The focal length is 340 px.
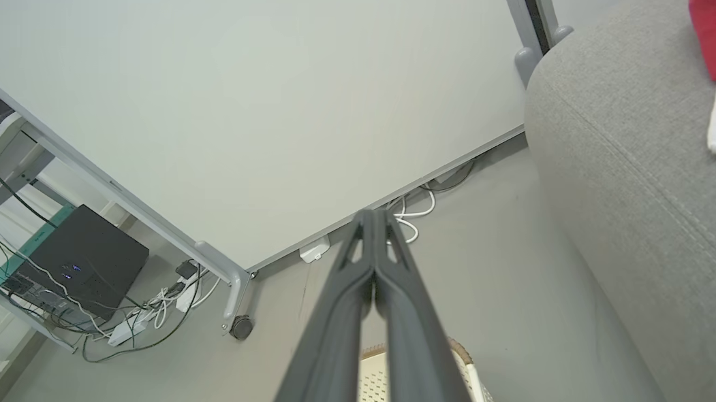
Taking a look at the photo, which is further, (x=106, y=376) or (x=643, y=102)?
(x=106, y=376)

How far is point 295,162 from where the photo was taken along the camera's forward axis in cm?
81.4

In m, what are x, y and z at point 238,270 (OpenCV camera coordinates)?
(-0.368, 0.215, 1.046)

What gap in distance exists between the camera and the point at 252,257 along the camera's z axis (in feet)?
3.365

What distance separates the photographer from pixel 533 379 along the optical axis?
0.468 m

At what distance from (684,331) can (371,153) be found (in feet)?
2.183

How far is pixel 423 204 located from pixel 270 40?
527 millimetres

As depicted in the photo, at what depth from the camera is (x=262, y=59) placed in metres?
0.669

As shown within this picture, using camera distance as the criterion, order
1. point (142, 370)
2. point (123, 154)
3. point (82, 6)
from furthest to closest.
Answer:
point (142, 370)
point (123, 154)
point (82, 6)

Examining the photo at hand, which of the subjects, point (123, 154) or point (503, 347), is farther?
point (123, 154)

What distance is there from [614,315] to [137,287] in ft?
7.070

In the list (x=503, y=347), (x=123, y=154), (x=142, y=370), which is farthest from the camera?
(x=142, y=370)

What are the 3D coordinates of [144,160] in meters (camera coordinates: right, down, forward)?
(-0.514, -0.097, 0.817)

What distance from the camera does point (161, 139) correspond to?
782 mm

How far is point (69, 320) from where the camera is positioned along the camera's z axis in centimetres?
163.9

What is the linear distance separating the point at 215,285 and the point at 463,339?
1.026m

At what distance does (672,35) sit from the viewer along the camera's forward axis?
0.256 metres

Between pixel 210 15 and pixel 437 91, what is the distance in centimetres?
46.1

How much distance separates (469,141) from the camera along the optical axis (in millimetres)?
776

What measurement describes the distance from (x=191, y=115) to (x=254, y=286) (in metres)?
0.601

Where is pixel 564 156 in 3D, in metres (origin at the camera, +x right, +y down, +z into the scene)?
(0.208, -0.045, 0.322)

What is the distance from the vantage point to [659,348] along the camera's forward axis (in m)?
0.226

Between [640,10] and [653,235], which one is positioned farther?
[640,10]
